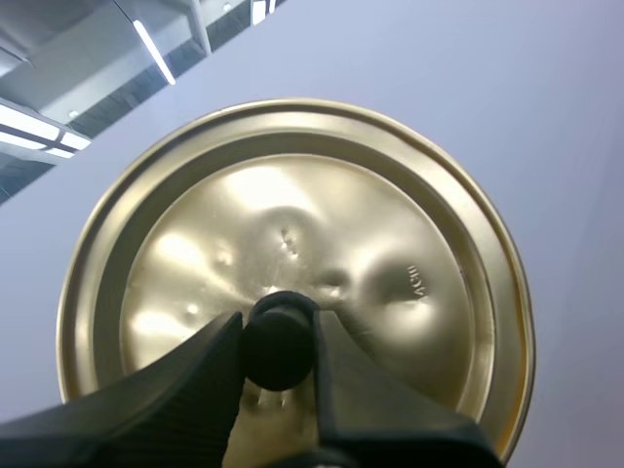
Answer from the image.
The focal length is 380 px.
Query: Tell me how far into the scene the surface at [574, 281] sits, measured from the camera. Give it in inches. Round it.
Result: 19 in
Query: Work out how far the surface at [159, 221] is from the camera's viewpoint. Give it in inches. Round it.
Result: 6 in
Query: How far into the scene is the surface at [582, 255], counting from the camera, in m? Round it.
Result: 0.47 m
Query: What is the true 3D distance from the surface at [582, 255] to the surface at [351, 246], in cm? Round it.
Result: 46 cm
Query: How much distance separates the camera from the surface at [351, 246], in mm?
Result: 142 mm
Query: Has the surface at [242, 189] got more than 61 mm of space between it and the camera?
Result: Yes
